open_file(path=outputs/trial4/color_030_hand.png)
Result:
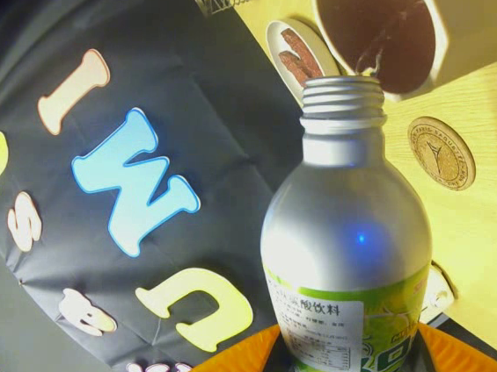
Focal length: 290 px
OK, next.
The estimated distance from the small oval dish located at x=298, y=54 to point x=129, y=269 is 30 inches.
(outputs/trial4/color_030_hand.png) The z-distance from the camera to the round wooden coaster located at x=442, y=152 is 10 inches.
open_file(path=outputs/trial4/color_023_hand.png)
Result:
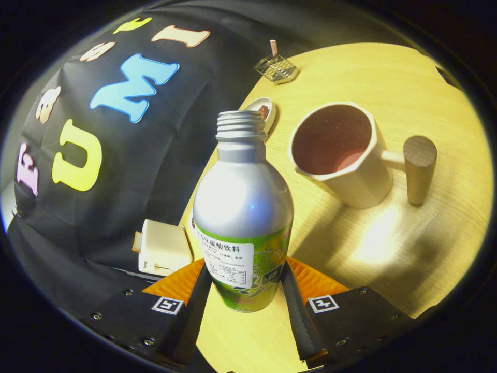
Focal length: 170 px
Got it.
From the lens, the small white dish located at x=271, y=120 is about 14 inches away.
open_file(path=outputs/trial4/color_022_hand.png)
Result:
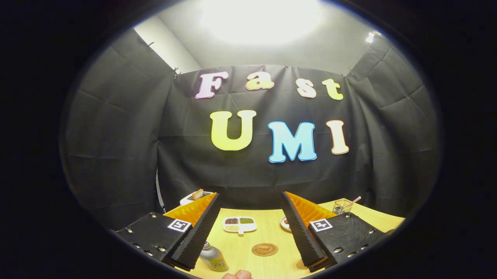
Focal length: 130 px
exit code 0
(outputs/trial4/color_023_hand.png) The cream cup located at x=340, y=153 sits 7 inches from the camera.
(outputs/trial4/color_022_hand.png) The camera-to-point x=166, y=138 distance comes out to 32 inches.
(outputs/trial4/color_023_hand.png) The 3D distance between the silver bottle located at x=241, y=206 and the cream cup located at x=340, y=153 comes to 6 inches.
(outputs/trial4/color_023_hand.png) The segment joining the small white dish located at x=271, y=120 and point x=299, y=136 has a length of 9 inches.
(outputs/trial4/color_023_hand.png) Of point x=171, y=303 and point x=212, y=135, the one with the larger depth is point x=212, y=135.
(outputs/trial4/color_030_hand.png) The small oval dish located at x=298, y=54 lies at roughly 16 inches from the camera.
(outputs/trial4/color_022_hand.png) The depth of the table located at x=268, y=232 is 17 inches.
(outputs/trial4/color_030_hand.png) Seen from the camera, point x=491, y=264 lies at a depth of 10 inches.
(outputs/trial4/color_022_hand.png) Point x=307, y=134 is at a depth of 32 inches.
